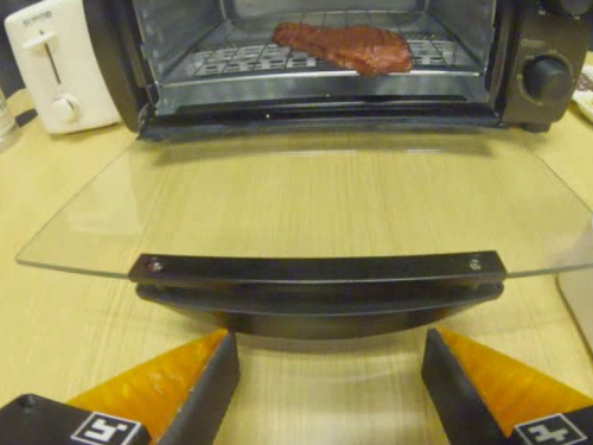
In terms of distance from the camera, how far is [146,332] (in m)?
0.171

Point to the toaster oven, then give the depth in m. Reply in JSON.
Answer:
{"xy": [337, 13], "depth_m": 0.373}

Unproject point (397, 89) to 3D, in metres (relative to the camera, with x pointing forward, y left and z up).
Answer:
(0.254, -0.072, 0.110)

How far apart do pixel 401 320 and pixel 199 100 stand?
0.235 metres

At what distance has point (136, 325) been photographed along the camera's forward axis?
175 mm

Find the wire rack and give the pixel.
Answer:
[231,61]

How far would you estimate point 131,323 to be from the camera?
17.6cm

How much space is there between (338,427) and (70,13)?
376 mm

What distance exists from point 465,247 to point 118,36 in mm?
270

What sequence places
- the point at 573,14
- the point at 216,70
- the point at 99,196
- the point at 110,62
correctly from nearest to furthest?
the point at 573,14 < the point at 110,62 < the point at 99,196 < the point at 216,70

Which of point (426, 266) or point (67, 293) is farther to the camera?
point (67, 293)

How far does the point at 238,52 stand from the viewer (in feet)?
1.049

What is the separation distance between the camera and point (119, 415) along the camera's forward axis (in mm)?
86

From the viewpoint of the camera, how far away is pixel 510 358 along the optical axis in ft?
0.361

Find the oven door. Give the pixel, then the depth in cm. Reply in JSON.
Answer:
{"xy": [314, 202], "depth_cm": 22.7}

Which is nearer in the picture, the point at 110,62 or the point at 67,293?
the point at 67,293

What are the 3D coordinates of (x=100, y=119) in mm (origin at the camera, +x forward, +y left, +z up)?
(318, 191, 107)

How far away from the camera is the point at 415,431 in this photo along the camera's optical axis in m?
0.127

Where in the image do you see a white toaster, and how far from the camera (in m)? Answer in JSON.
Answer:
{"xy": [58, 61], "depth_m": 0.266}

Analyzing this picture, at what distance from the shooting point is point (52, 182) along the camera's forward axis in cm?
27.7

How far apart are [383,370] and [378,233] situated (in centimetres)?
8.8
